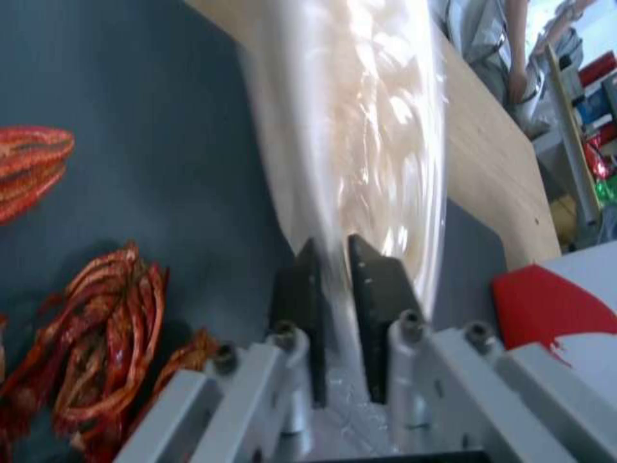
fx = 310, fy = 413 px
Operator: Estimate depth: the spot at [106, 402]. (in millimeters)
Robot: 101mm.
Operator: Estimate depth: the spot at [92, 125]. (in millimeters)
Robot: 143mm.
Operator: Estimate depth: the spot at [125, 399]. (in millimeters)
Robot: 104mm.
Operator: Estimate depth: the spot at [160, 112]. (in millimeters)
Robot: 166mm.
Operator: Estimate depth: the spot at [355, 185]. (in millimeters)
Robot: 167mm.
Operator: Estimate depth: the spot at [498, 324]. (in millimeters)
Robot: 342mm.
